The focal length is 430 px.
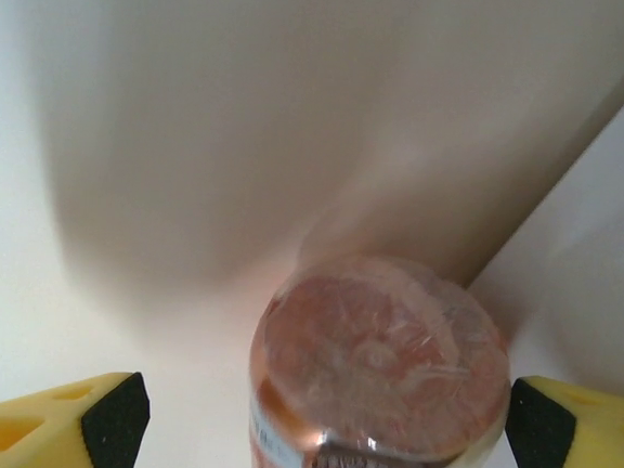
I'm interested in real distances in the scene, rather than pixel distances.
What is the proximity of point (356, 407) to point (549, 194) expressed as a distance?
0.213ft

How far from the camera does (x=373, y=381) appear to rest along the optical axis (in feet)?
0.268

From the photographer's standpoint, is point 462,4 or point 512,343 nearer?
point 462,4

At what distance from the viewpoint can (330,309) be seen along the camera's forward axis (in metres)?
0.092

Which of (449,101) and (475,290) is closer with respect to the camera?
(449,101)

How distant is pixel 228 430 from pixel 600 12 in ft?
0.614

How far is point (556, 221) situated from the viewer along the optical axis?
0.095 m

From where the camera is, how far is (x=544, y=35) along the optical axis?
80 millimetres

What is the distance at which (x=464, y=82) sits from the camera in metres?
0.087

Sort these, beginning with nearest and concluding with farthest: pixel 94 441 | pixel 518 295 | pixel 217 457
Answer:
pixel 94 441
pixel 518 295
pixel 217 457

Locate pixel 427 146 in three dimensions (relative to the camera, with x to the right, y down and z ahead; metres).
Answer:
(0.026, -0.020, 0.096)

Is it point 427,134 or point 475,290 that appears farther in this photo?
point 475,290

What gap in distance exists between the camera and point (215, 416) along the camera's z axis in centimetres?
17.3

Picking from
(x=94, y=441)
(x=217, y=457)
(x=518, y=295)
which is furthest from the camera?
(x=217, y=457)

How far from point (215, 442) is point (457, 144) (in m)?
0.167

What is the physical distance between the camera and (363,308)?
92 mm

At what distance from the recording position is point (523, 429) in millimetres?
85

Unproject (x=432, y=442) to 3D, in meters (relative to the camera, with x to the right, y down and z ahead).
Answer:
(0.021, 0.037, 0.074)

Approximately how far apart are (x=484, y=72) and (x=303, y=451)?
0.081m

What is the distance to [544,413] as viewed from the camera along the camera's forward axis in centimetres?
7.8

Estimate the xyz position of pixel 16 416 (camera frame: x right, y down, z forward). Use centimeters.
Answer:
(-5.0, 3.1, 7.2)

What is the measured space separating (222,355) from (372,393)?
0.079 metres

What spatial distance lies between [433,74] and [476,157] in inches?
0.91
